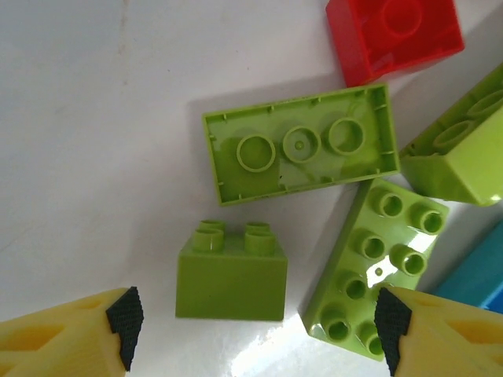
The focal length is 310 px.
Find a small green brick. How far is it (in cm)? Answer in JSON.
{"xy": [229, 275], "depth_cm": 8.7}
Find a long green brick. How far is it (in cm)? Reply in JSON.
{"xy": [375, 271], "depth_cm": 11.1}
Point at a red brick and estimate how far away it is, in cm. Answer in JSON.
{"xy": [394, 36], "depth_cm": 9.3}
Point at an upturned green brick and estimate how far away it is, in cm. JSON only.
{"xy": [302, 145], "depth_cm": 10.5}
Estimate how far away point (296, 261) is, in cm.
12.0
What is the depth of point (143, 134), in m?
0.113
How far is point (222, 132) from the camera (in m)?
0.104
